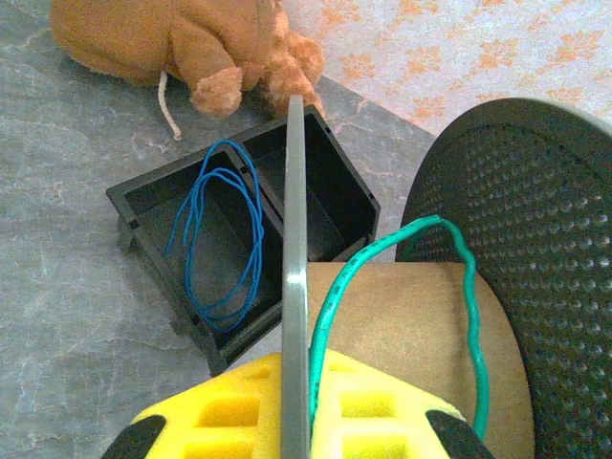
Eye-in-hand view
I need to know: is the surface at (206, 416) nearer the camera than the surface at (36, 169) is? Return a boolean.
true

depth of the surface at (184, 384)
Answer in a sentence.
From where the picture was taken, the surface at (184, 384) is about 34.8 cm away.

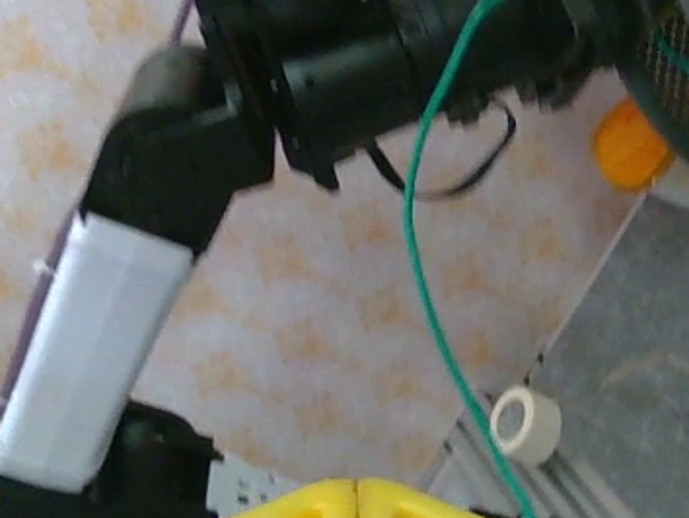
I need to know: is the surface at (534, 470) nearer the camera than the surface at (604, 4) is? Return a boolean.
false

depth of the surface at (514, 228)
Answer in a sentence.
From where the picture was taken, the surface at (514, 228) is about 82.3 cm away.

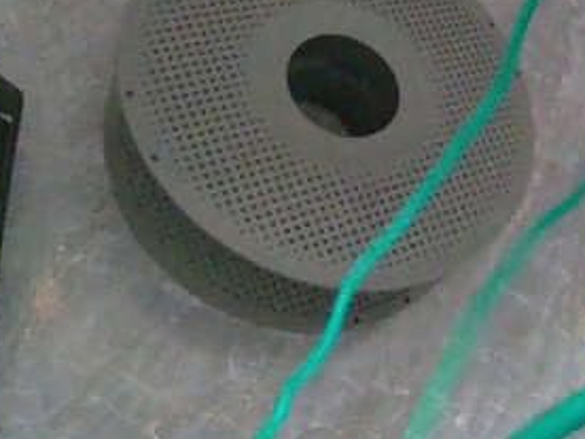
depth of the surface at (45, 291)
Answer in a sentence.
From where the picture was taken, the surface at (45, 291) is about 38.1 cm away.

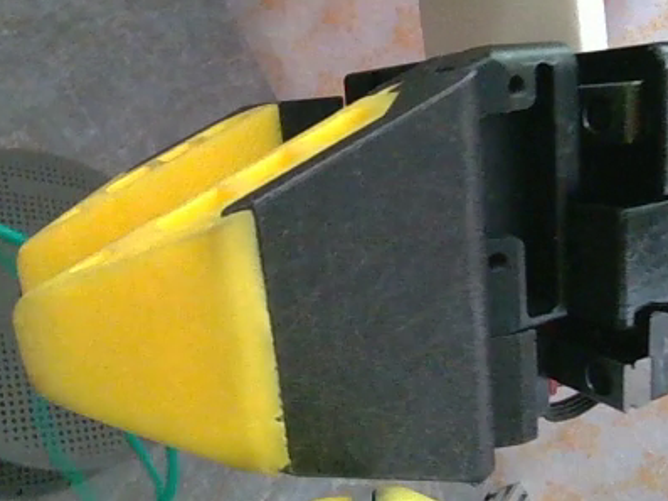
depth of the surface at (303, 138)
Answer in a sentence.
From where the picture was taken, the surface at (303, 138) is about 10.3 cm away.

